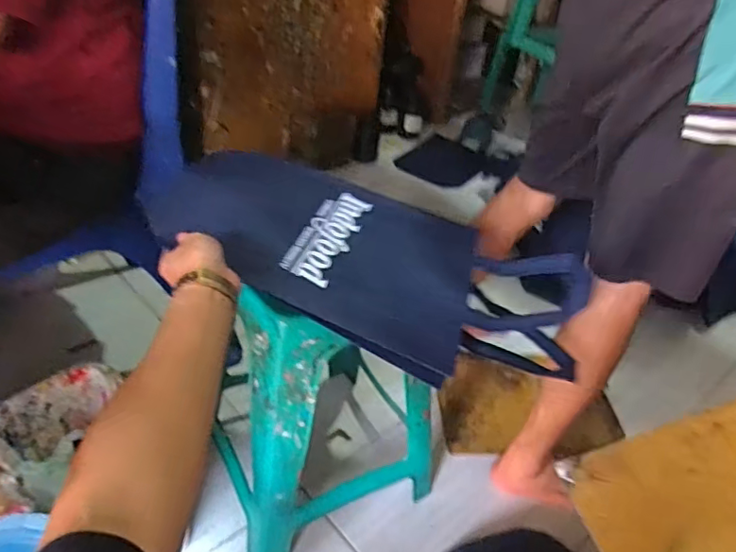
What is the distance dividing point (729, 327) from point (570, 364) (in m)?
1.120

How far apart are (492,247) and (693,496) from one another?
681 mm

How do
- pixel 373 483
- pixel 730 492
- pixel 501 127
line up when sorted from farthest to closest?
1. pixel 501 127
2. pixel 373 483
3. pixel 730 492

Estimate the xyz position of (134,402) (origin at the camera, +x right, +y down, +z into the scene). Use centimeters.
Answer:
(-16.0, 8.7, 38.4)

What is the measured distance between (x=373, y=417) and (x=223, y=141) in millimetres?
1067

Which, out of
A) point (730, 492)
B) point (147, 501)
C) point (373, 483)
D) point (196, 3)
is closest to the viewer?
point (147, 501)

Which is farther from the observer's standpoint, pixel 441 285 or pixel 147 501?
pixel 441 285

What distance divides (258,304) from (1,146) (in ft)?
1.410

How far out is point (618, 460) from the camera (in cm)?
43.1

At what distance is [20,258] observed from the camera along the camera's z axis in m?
0.858

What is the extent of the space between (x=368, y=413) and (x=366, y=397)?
0.118 ft

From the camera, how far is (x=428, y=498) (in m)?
1.010

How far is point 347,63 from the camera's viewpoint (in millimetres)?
1924

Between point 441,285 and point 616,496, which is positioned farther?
point 441,285

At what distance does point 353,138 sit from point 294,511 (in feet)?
4.870

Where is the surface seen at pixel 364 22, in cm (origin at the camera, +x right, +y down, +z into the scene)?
(-0.9, -84.6, 190.5)

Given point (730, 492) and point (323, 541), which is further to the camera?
point (323, 541)

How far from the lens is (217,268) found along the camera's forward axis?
0.553 meters

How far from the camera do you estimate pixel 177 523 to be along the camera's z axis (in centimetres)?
34.2

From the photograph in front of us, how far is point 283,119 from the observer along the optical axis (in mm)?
1899

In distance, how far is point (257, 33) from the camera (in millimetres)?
1695

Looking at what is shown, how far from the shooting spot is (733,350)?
138.7 centimetres

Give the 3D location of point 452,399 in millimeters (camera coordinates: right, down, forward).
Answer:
(187, 273, 1199)
